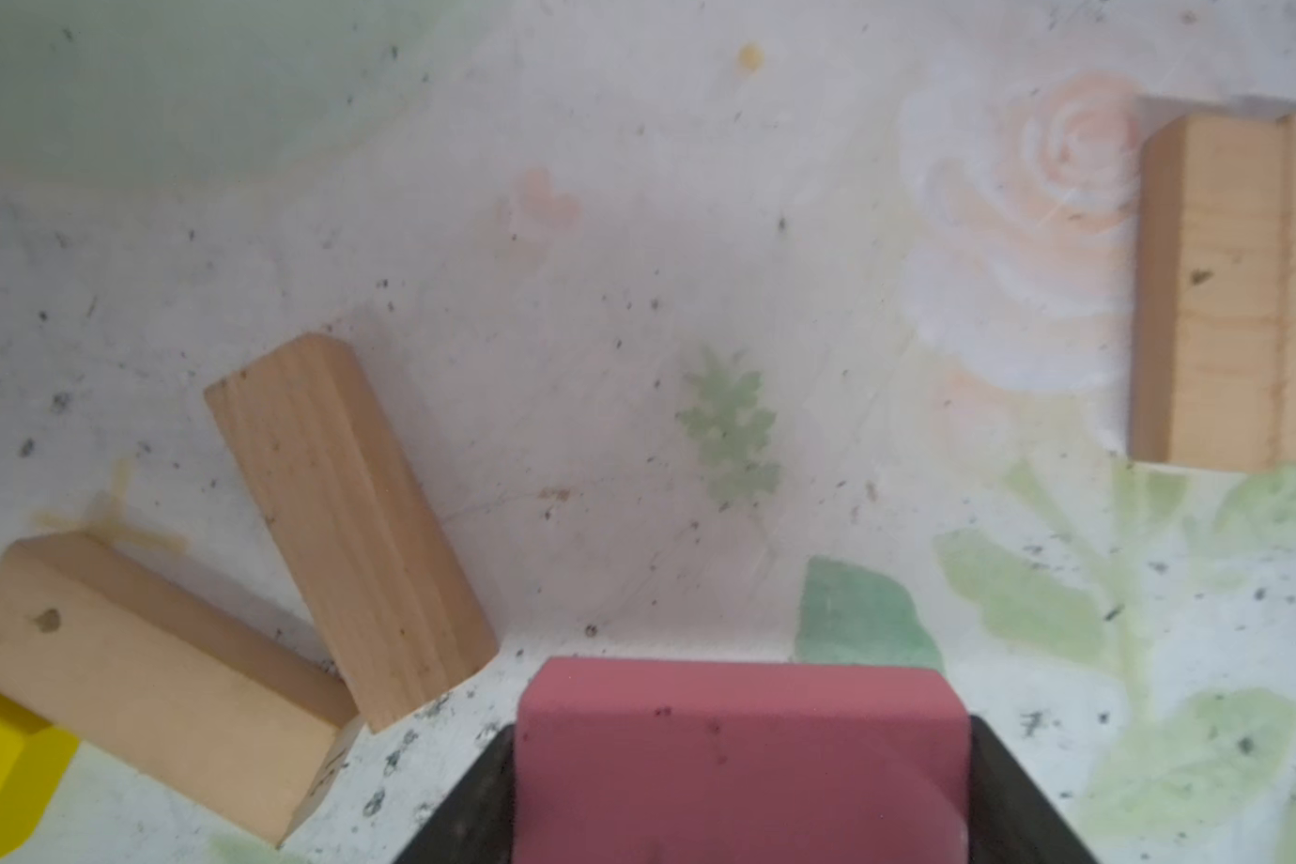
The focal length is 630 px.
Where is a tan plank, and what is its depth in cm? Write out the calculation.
Pixel: (310, 439)
Edges: (267, 355), (438, 695)
Size in the image = √((438 − 267)² + (695 − 355)²) = 381 px
Physical size ≈ 7.4 cm
Distance from the camera = focal length × physical size ÷ size in the image = 630 × 7.4 ÷ 381 = 12.2 cm
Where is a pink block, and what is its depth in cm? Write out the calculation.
Pixel: (723, 794)
Edges: (516, 788), (965, 800)
Size in the image = √((965 − 516)² + (800 − 788)²) = 449 px
Physical size ≈ 6.0 cm
Distance from the camera = focal length × physical size ÷ size in the image = 630 × 6.0 ÷ 449 = 8.4 cm
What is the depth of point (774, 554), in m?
0.15
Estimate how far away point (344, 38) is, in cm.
15.0
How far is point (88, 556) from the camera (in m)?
0.13
